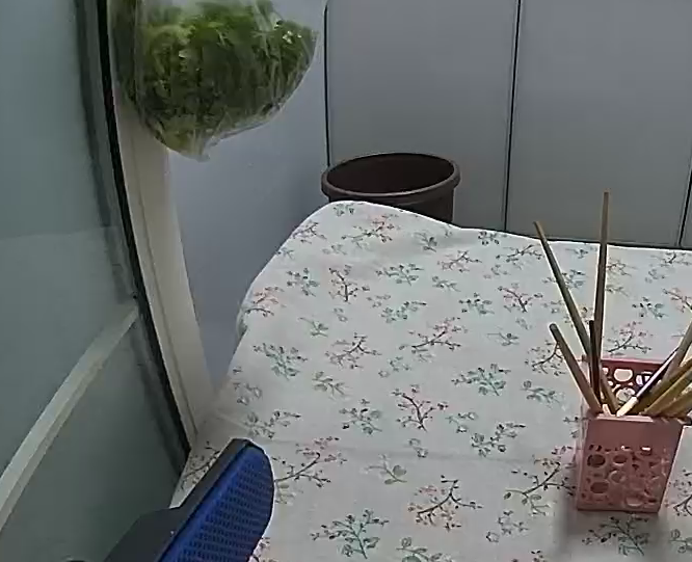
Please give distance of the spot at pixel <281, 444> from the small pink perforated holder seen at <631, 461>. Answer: It comes to 29 cm.
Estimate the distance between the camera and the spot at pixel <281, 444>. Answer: That's 54 cm.
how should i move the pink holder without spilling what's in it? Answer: grip it gently by its sides and keep it upright so the sticks don't tip out.
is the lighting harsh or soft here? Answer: it's soft and a bit dim, with no harsh glare on the table.
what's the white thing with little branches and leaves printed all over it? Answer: a patterned tablecloth
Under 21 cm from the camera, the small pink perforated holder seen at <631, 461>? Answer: no
